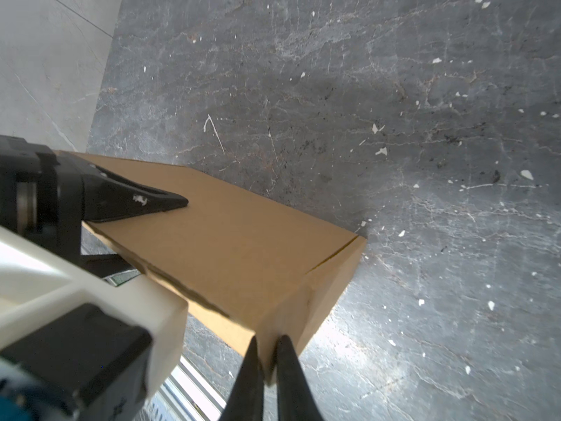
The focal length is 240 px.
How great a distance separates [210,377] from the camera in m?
0.332

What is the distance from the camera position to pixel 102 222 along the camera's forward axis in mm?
126

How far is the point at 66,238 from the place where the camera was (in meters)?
0.112

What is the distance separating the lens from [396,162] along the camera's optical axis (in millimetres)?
243

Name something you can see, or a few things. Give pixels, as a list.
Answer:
- lid [241, 237]

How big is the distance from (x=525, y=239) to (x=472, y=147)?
81 mm

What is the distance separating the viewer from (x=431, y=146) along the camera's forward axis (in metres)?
0.231

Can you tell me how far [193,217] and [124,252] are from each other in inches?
2.28

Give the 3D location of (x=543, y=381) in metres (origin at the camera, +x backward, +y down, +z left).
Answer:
(-0.191, 0.124, -0.204)

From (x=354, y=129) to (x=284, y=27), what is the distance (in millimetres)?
164

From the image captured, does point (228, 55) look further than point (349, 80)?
Yes

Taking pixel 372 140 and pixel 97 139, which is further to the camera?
pixel 97 139

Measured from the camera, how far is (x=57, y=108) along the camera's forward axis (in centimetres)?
51.9

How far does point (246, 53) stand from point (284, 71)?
7.2 centimetres

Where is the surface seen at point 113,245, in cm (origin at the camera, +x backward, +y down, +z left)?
(-11.4, 1.6, 8.3)

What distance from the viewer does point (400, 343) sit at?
0.233 meters

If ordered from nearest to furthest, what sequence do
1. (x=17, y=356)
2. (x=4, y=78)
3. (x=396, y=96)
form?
(x=17, y=356) → (x=396, y=96) → (x=4, y=78)

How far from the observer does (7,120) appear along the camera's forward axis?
18.11 inches
